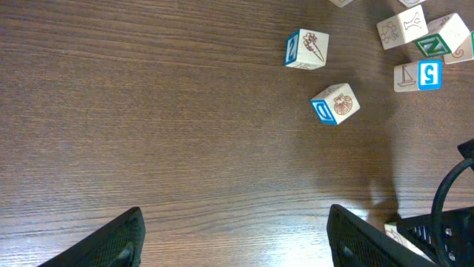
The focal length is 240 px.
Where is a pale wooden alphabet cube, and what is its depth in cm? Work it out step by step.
Pixel: (335, 103)
Edge pixels: (317, 114), (354, 94)
Span in the image = sqrt((354 - 317)^2 + (114 - 94)^2) = 42 px
Physical span: about 4.1 cm
Distance from the camera = focal length * physical span / span in the image = 240 * 4.1 / 42 = 23.4 cm
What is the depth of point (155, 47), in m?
0.23
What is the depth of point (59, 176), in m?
0.22
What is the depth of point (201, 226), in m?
0.25
